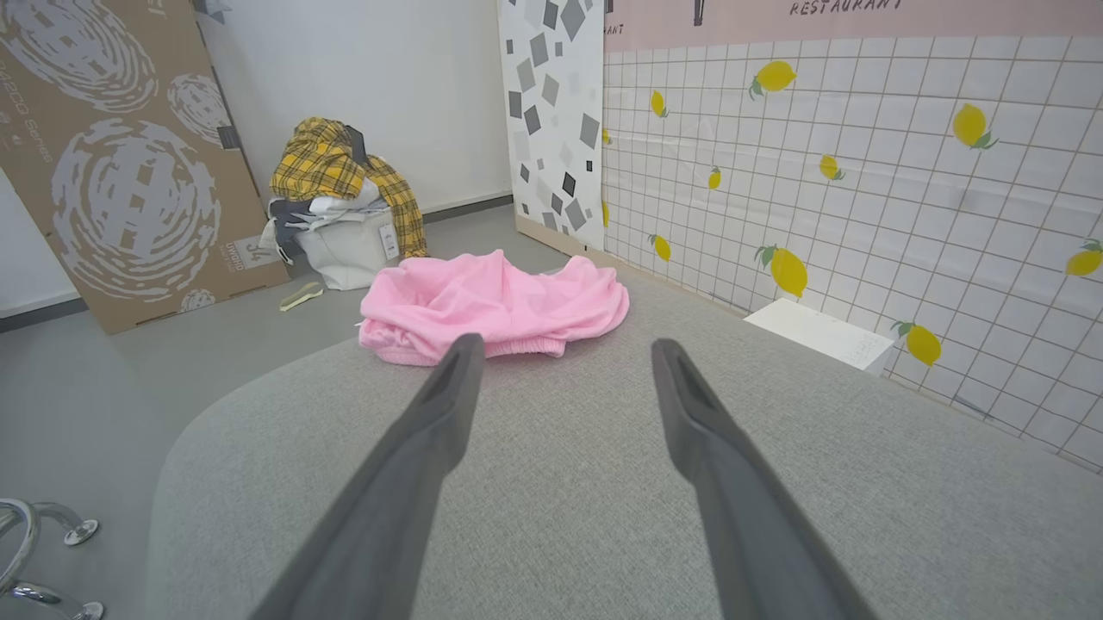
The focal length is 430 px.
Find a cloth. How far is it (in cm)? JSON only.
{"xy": [438, 300], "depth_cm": 37.2}
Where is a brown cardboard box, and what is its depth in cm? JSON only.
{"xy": [135, 190], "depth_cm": 114.0}
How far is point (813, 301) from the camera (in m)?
0.830
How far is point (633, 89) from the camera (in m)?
1.009
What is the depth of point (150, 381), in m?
1.038
